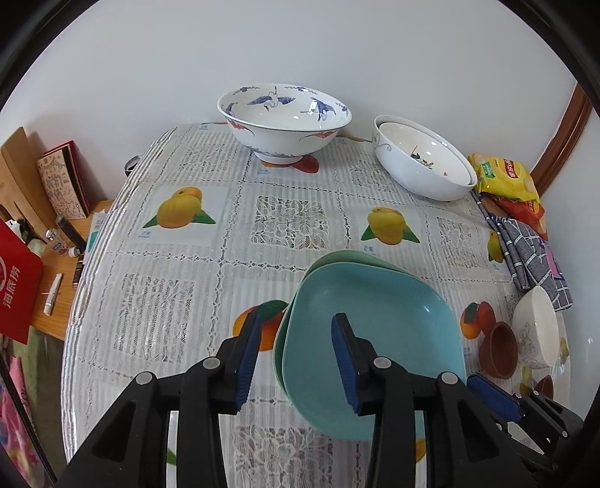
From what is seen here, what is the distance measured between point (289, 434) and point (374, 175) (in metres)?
0.35

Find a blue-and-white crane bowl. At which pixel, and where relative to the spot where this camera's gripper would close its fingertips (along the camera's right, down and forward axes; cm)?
(284, 116), offset (-2.0, -27.2, 19.5)

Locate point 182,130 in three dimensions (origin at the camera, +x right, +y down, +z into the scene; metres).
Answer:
(-0.205, -0.235, 0.329)

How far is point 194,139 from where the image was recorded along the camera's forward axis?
31.6 cm

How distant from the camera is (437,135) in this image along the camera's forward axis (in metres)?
0.34

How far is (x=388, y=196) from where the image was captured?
0.30 metres

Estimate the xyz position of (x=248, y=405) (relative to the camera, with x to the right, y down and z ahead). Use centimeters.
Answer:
(-3.8, 11.3, 15.3)

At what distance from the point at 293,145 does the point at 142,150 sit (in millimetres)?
374

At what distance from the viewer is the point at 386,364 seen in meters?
0.08

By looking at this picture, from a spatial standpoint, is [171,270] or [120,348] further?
[171,270]

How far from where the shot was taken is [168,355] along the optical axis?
16.1 cm

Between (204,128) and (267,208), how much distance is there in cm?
23.1

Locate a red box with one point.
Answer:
(19, 285)

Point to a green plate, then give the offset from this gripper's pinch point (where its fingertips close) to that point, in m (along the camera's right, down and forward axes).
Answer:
[349,259], offset (0.045, -0.036, 0.064)

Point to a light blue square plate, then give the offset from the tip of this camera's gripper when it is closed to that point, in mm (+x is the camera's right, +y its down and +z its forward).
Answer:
(375, 319), offset (67, 15, 54)

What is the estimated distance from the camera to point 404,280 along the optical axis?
0.19 m

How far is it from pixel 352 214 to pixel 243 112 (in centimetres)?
22.8

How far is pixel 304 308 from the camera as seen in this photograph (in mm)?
173

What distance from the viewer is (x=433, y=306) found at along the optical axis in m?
0.18

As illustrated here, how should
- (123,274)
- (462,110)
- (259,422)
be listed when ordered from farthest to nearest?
(462,110), (123,274), (259,422)

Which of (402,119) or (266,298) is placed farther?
(402,119)
